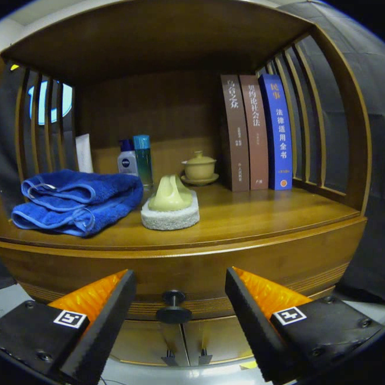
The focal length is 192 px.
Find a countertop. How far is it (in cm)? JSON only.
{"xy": [257, 216], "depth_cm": 22.8}
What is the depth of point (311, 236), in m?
0.17
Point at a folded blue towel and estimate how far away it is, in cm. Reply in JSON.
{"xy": [75, 202], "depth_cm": 23.1}
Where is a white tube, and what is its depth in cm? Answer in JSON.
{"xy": [84, 152], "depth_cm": 42.0}
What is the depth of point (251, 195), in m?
0.33
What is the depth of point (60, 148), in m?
0.38
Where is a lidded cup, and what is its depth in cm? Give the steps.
Location: (200, 168)
Edge pixels: (183, 168), (215, 168)
Size in pixels = 215 − 183 = 32 px
Physical size ≈ 6.9 cm
Depth = focal length × physical size ÷ size in pixels = 192 × 6.9 ÷ 32 = 41.4 cm
